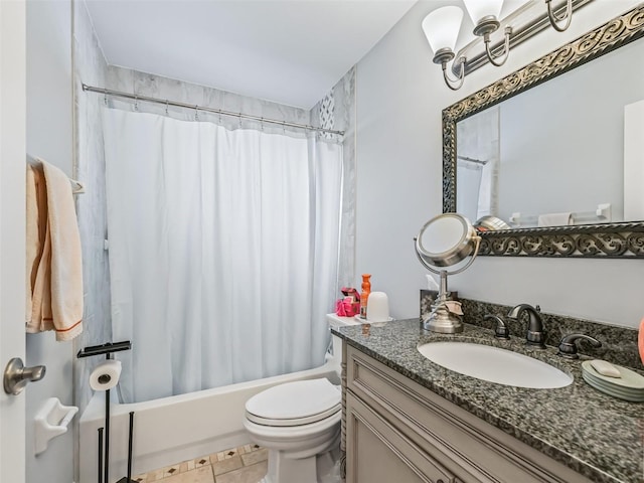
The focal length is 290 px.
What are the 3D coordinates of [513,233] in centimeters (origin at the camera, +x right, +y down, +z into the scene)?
(68, -3, 104)

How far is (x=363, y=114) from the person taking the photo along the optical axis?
77.2 inches

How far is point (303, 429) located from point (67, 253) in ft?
3.67

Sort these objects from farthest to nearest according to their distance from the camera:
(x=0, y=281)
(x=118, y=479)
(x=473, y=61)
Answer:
(x=118, y=479)
(x=473, y=61)
(x=0, y=281)

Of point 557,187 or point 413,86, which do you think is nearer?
point 557,187

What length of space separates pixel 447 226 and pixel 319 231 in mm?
1057

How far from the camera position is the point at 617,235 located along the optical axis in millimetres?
784

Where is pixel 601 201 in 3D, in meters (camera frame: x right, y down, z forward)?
(0.79, -0.11, 0.83)

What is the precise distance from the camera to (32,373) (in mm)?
583

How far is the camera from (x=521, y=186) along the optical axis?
1037 millimetres

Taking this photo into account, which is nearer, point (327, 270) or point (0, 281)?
point (0, 281)

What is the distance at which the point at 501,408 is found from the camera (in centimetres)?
57

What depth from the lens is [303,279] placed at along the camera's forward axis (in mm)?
2025

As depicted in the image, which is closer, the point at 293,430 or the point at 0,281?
the point at 0,281

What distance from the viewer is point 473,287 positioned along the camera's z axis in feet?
3.98

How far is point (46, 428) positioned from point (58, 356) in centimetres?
30

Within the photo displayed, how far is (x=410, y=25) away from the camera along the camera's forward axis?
157 cm

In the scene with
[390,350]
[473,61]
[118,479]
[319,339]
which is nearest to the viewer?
[390,350]

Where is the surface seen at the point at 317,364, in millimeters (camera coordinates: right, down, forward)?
(-32, 873, 2086)

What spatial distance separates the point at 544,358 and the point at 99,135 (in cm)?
233

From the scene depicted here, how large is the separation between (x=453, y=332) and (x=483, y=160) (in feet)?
2.25

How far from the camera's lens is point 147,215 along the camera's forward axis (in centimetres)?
163

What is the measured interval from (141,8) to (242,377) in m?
2.16
